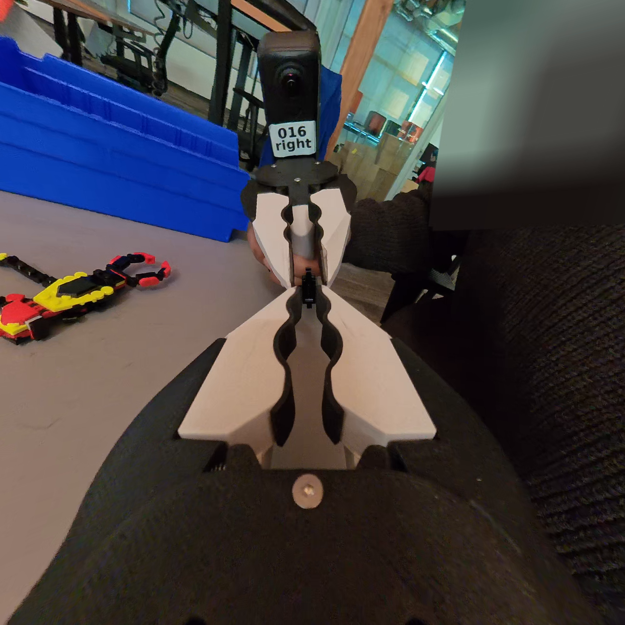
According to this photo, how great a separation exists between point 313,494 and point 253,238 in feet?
0.811

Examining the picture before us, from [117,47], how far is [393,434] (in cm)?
517.0

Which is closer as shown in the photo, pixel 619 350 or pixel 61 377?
pixel 619 350

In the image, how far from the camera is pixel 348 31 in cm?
447.4

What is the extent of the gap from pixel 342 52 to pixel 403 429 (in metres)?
6.511

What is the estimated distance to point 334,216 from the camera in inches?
7.20

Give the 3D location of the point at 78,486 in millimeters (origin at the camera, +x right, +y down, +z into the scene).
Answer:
(-121, 90, 136)

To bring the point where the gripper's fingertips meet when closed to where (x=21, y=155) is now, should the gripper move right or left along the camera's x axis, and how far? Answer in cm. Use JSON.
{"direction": "left", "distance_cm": 27.8}

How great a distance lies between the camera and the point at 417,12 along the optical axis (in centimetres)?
410.0

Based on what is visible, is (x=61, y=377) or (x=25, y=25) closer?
(x=61, y=377)

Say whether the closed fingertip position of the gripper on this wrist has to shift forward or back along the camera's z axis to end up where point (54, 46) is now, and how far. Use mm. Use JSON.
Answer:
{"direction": "forward", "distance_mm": 1810}

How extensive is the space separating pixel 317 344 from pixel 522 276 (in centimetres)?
18.7

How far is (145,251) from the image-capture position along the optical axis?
0.951ft

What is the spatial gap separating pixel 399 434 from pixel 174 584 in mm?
50

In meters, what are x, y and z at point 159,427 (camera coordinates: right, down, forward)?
(-0.038, 0.029, 0.065)

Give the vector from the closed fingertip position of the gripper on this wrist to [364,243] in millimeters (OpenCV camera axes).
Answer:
(74, -86, 224)

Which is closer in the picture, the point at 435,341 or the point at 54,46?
the point at 435,341

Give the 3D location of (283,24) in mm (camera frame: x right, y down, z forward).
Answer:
(-129, -1265, 1151)

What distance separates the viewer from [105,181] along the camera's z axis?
282 mm

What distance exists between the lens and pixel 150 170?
11.11 inches

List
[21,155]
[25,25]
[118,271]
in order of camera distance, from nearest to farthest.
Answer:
[118,271] → [21,155] → [25,25]

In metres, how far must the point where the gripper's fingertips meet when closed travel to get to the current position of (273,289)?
0.189

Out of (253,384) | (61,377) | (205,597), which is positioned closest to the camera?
(205,597)

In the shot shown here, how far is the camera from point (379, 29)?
2000mm

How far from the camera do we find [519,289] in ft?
0.592

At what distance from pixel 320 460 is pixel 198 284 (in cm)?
21.2

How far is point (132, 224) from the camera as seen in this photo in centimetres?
31.6
